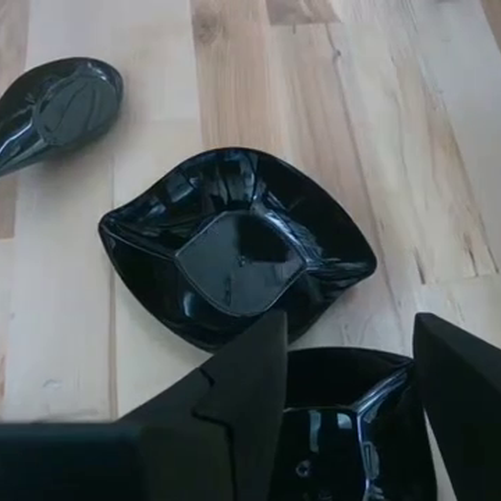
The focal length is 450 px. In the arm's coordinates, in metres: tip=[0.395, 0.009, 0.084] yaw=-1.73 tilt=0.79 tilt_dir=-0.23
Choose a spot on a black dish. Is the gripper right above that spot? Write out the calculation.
Black dish: at (329, 419)
Spot straight below the gripper: (327, 372)
Offset right in the image ≈ 0.001 m
Offset up in the image ≈ -0.016 m
Image right, in the arm's axes = (cos(yaw), sin(yaw)) = (cos(-1.73), sin(-1.73)) = (-0.159, -0.987)
Image up, in the arm's axes = (-sin(yaw), cos(yaw)) = (0.987, -0.159)
Move = offset right × image right + offset up × image up = 0.001 × (-0.159, -0.987) + (-0.016) × (0.987, -0.159) = (-0.016, 0.002) m
New position = tip + move = (0.395, 0.009) + (-0.016, 0.002) = (0.379, 0.011) m
Distance to move = √((-0.016)² + 0.002²) = 0.016 m
Lined up (within 0.02 m)? 0.016 < 0.02, so yes
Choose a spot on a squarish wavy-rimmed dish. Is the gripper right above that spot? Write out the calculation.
Squarish wavy-rimmed dish: at (235, 247)
Spot straight below the gripper: (327, 372)
Offset right in the image ≈ -0.036 m
Offset up in the image ≈ 0.050 m
Image right, in the arm's axes = (cos(yaw), sin(yaw)) = (cos(-1.73), sin(-1.73)) = (-0.159, -0.987)
Image up, in the arm's axes = (-sin(yaw), cos(yaw)) = (0.987, -0.159)
Move = offset right × image right + offset up × image up = -0.036 × (-0.159, -0.987) + 0.050 × (0.987, -0.159) = (0.055, 0.028) m
New position = tip + move = (0.395, 0.009) + (0.055, 0.028) = (0.450, 0.037) m
Distance to move = √(0.055² + 0.028²) = 0.062 m
Lined up (within 0.02 m)? 0.062 ≥ 0.02, so no
